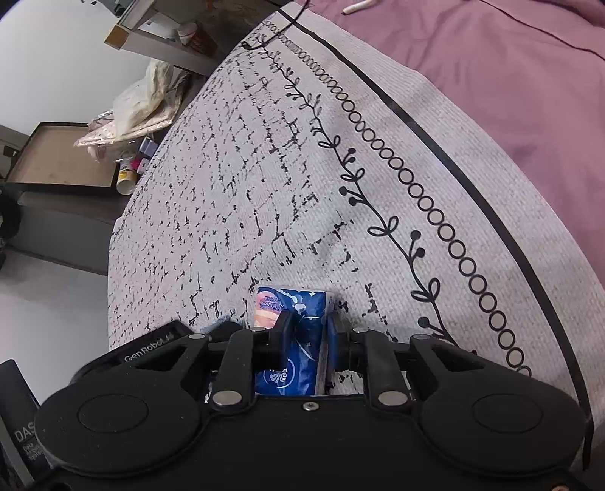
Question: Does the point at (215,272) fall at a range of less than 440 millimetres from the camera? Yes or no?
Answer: yes

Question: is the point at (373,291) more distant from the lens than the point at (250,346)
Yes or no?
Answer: yes

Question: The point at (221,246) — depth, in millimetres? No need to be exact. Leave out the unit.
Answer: 253

